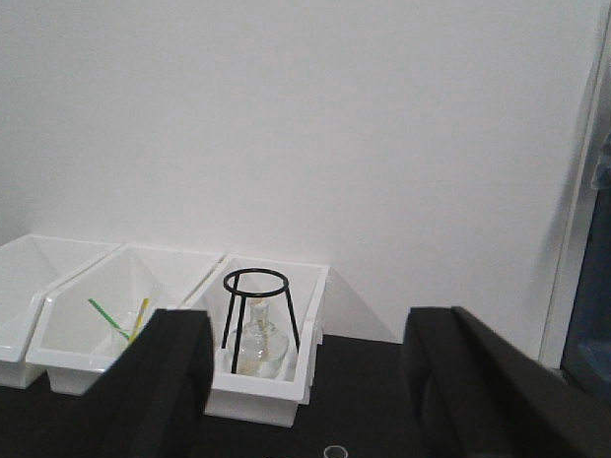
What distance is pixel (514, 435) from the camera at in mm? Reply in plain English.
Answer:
Somewhere near 77 mm.
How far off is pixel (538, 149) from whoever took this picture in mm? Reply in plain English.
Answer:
The depth is 639 mm.
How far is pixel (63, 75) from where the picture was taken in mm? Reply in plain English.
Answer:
Depth: 699 mm.
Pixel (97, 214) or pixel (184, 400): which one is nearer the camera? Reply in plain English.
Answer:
It's pixel (184, 400).
